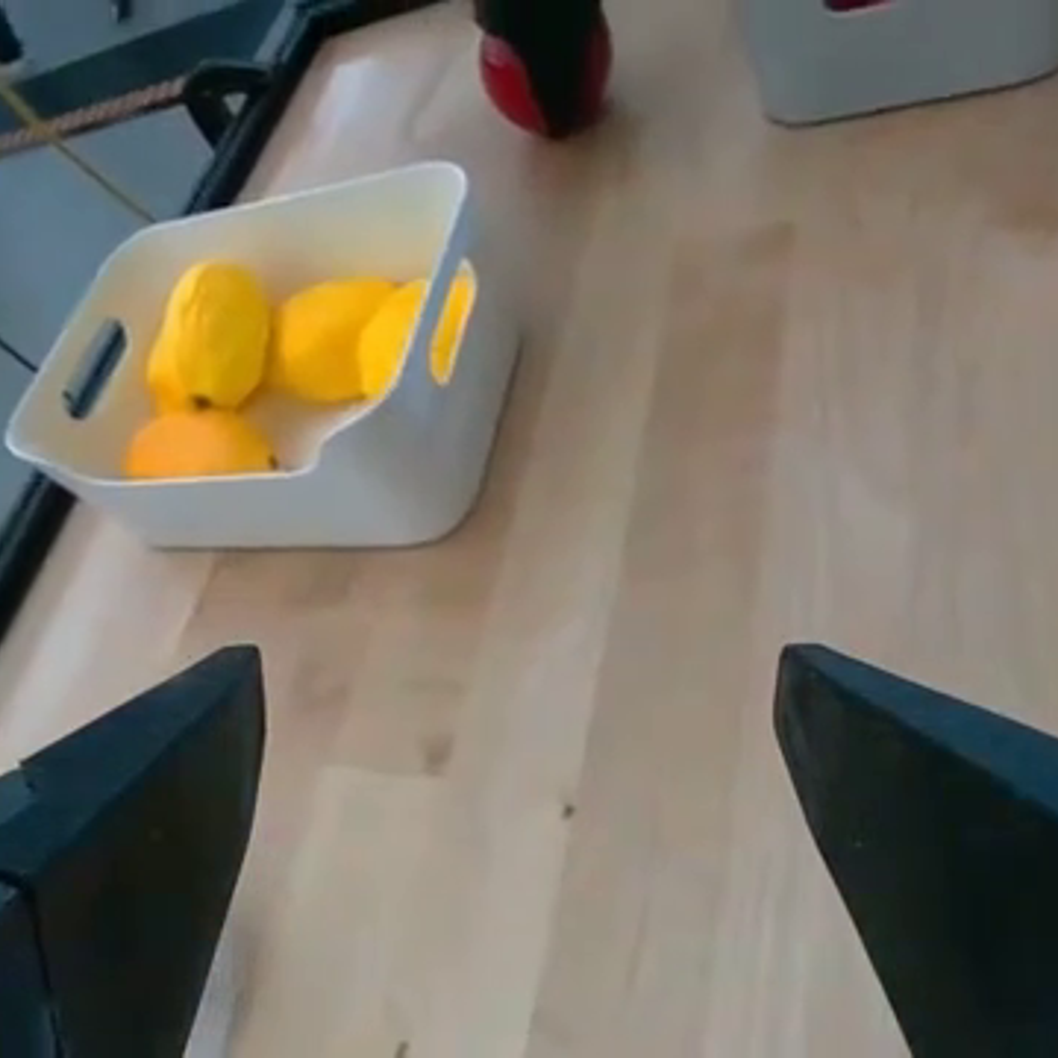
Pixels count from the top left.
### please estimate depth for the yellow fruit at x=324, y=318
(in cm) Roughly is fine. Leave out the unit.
41

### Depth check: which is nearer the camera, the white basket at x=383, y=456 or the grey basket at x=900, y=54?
white basket

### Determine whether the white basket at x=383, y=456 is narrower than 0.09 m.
No

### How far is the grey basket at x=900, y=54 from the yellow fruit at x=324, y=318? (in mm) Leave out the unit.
260

